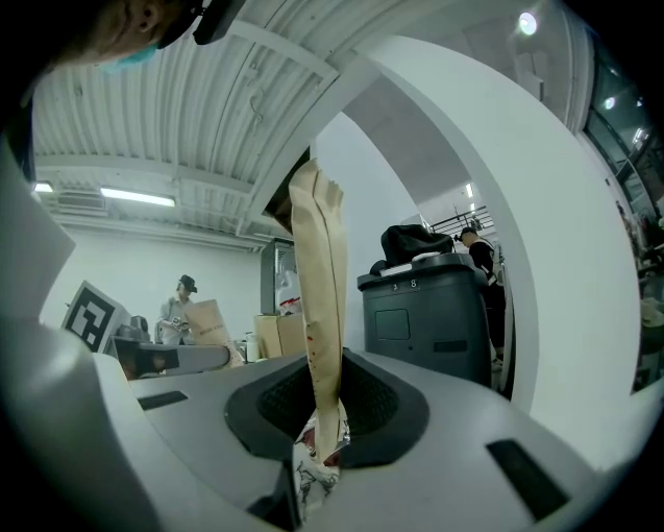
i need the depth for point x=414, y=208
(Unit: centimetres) 272.3
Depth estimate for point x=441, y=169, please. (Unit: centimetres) 402.1
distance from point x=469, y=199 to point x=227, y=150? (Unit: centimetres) 669.7
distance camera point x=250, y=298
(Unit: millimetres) 2881
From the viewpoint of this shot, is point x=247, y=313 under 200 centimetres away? no
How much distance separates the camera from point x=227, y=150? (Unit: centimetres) 133.5
